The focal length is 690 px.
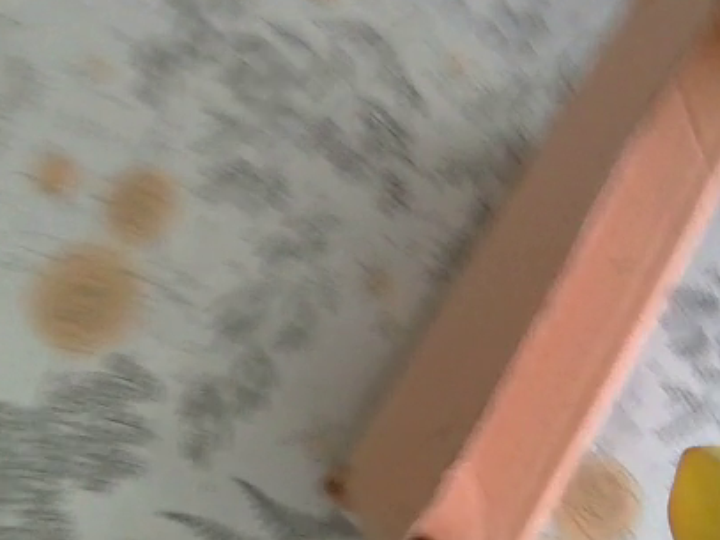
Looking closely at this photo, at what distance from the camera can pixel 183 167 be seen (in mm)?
271

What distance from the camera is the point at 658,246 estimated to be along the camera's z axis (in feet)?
0.522

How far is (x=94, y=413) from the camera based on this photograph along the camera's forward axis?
0.810ft

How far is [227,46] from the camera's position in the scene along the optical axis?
0.284 m

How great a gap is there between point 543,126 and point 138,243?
0.553ft

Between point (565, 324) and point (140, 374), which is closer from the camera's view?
point (565, 324)

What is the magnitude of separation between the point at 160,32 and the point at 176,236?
0.301ft

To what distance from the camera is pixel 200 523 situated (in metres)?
0.240

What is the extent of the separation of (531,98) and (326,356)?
0.135m

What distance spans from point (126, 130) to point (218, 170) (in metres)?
0.043

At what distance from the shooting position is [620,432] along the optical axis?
0.255 m

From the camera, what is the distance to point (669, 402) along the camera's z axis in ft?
0.847

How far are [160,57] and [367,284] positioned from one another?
130mm

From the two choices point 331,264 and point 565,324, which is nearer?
point 565,324

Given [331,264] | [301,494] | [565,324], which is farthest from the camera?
[331,264]

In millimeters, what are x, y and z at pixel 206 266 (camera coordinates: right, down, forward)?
(-59, -1, 262)

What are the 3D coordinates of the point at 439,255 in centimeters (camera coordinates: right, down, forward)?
(3.0, -0.6, 26.7)

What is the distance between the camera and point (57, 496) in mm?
239

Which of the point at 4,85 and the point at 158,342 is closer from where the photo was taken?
the point at 158,342

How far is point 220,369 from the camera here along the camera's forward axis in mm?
253

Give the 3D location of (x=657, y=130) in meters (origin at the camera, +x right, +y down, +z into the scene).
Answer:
(0.068, -0.032, 0.161)

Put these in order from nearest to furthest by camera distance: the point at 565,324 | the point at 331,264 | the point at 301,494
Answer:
the point at 565,324 → the point at 301,494 → the point at 331,264

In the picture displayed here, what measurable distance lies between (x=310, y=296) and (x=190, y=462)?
7.4 cm
